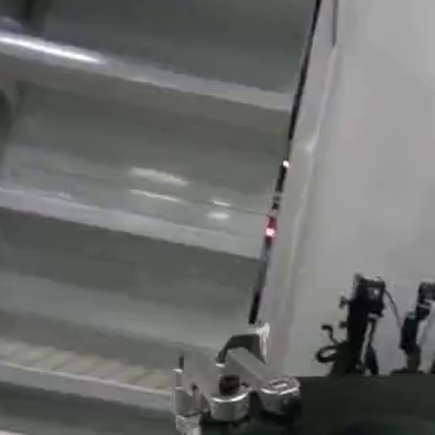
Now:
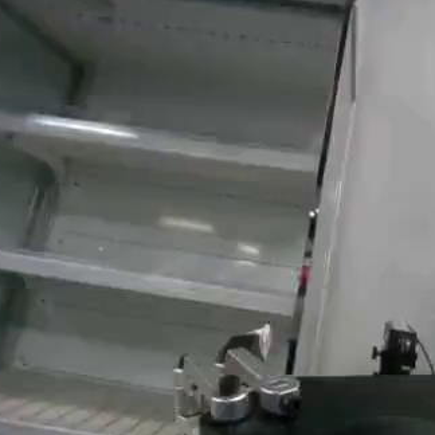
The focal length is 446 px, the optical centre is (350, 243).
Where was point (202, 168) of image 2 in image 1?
[169, 101]
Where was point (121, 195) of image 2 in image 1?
[82, 127]
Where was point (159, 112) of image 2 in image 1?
[124, 39]
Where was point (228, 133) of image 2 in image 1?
[200, 68]
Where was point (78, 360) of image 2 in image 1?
[34, 298]
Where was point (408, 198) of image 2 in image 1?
[385, 150]
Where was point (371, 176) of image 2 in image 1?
[348, 125]
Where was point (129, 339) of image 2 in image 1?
[89, 278]
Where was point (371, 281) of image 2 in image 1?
[342, 232]
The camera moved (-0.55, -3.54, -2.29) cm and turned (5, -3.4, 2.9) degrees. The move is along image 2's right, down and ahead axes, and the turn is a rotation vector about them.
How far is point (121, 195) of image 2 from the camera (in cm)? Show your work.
In image 1: (82, 127)
Lens distortion: small
With the camera's turn undone = (82, 127) rotated by (-5, 3.4, -2.9) degrees = (117, 183)
Disparity in y = 183 - 195 = -12 px
Pixels from centre = 183 - 243 = -60 px
Depth = (focal length * move down - pixels from centre * move ahead) / disparity = (446 * (-3.54) - (-60) * (-2.29)) / (-12) = (-1578.84 - 137.4) / (-12) = -1716.24 / (-12) = 143.0 cm
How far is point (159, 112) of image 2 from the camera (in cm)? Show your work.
In image 1: (124, 39)
Lens distortion: small
With the camera's turn undone = (124, 39) rotated by (-5, 3.4, -2.9) degrees = (155, 99)
Disparity in y = 99 - 112 = -13 px
Pixels from centre = 99 - 243 = -144 px
Depth = (focal length * move down - pixels from centre * move ahead) / disparity = (446 * (-3.54) - (-144) * (-2.29)) / (-13) = (-1578.84 - 329.76) / (-13) = -1908.6 / (-13) = 146.8 cm
